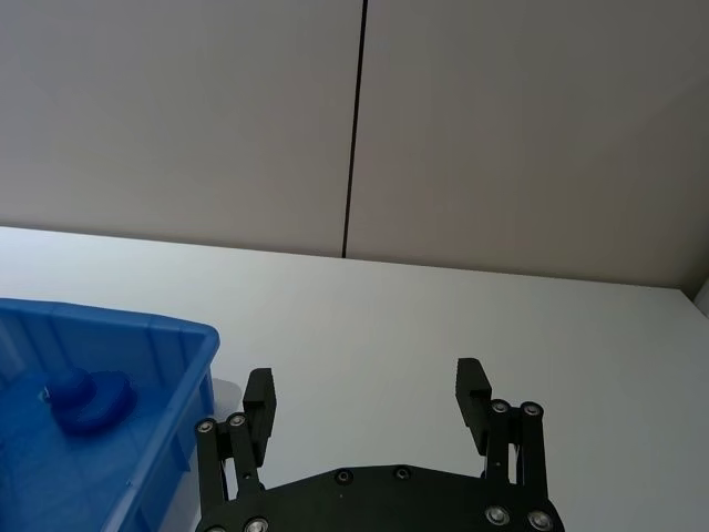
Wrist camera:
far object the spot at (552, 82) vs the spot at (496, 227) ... the spot at (496, 227)
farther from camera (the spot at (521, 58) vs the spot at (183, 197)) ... the spot at (183, 197)
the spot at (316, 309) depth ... 45 centimeters
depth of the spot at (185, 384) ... 27 centimeters
